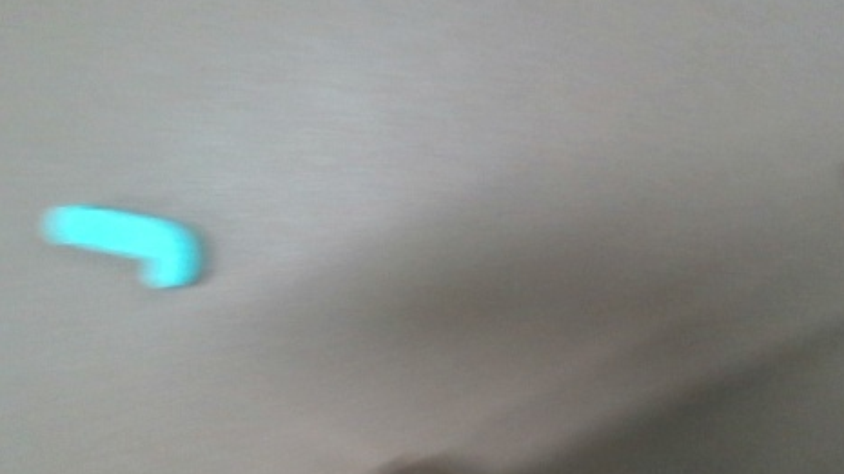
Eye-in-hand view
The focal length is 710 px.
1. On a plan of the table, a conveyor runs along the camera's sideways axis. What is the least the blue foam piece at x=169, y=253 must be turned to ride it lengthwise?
17 deg
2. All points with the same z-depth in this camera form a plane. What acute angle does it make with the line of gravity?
88 deg
